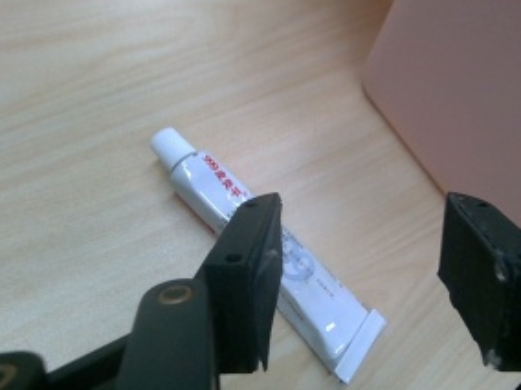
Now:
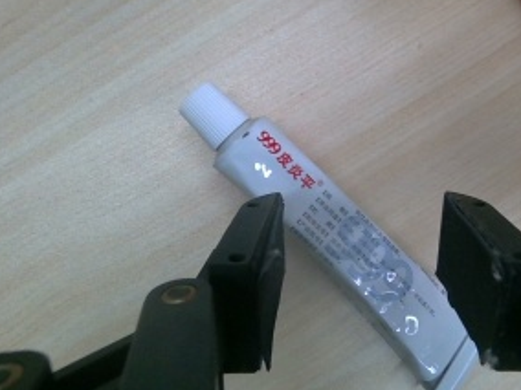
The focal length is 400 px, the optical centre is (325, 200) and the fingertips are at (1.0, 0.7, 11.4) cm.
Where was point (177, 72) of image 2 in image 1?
[148, 131]
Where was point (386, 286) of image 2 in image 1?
[293, 269]
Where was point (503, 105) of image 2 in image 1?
[374, 167]
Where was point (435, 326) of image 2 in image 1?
[336, 309]
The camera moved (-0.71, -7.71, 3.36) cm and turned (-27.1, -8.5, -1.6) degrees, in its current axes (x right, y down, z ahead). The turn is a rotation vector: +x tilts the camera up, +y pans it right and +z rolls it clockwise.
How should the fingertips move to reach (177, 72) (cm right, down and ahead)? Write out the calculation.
Match in image 1: (148, 131)
Lens distortion: small
With the camera's turn undone = (148, 131) rotated by (27.1, 8.5, 1.6) degrees = (190, -94)
Shift in y = -94 - 72 = -166 px
Pixels from centre = -94 - 200 = -294 px
Depth = (focal length * move down - pixels from centre * move ahead) / shift = (400 * (-7.71) - (-294) * 3.36) / (-166) = (-3084 - (-987.84)) / (-166) = -2096.16 / (-166) = 12.6 cm
Right of the camera = (x - centre x) * depth / focal length = (177 - 325) * 12.6 / 400 = -4.7 cm
Down from the camera = (y - centre y) * depth / focal length = (72 - 200) * 12.6 / 400 = -4.0 cm
Offset = (right, down, depth) - fingertips = (-4.7, -4.0, 12.6) - (1.0, 0.7, 11.4) = (-5.7, -4.7, 1.2) cm
Is that point where the fingertips would close? no
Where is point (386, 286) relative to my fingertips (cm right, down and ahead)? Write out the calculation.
Match in image 1: (293, 269)
Lens distortion: small
With the camera's turn undone = (293, 269) rotated by (27.1, 8.5, 1.6) degrees = (354, 75)
Shift in y = 75 - 286 = -211 px
Pixels from centre = 75 - 200 = -125 px
Depth = (focal length * move down - pixels from centre * move ahead) / shift = (400 * (-7.71) - (-125) * 3.36) / (-211) = (-3084 - (-420)) / (-211) = -2664 / (-211) = 12.6 cm
Right of the camera = (x - centre x) * depth / focal length = (386 - 325) * 12.6 / 400 = 1.9 cm
Down from the camera = (y - centre y) * depth / focal length = (286 - 200) * 12.6 / 400 = 2.7 cm
Offset = (right, down, depth) - fingertips = (1.9, 2.7, 12.6) - (1.0, 0.7, 11.4) = (0.9, 2.0, 1.2) cm
Is that point where the fingertips would close? no
